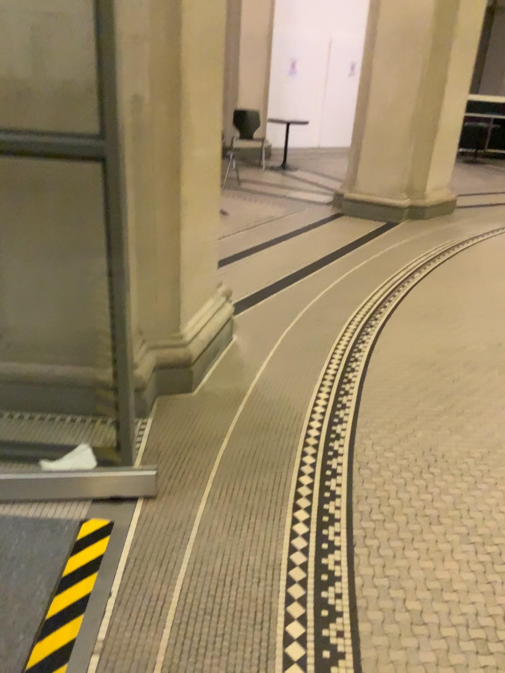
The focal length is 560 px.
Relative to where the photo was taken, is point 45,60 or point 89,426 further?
point 89,426

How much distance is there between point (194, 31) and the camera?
7.29ft

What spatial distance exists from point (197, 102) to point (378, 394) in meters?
1.56

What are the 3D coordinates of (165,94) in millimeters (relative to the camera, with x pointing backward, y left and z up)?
(-2188, 336, 920)

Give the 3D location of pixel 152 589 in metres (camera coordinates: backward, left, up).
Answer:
(-1.60, 0.28, -0.75)

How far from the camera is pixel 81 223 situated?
2168mm

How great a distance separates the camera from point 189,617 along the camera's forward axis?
1.53 metres

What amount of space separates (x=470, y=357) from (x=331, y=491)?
146cm

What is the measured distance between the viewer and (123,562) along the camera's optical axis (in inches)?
66.3

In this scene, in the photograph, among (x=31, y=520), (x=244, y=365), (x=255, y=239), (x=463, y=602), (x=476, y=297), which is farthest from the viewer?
(x=255, y=239)

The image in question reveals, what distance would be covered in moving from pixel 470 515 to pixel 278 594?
78 centimetres

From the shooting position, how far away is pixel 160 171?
231 cm

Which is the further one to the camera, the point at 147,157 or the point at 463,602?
the point at 147,157

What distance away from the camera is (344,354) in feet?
10.0

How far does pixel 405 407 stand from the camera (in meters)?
2.59

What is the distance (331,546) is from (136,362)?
0.97 meters

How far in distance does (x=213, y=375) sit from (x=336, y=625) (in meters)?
1.42

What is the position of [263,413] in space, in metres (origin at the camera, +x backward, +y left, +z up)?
(-2.48, -0.05, -0.37)

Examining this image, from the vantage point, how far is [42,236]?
2.18 m

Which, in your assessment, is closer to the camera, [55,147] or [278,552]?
[55,147]

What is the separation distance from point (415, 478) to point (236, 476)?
68 cm

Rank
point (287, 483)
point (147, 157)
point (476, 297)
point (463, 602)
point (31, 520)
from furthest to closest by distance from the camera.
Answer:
point (476, 297) → point (147, 157) → point (287, 483) → point (31, 520) → point (463, 602)

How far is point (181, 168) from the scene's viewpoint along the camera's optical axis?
2.38m
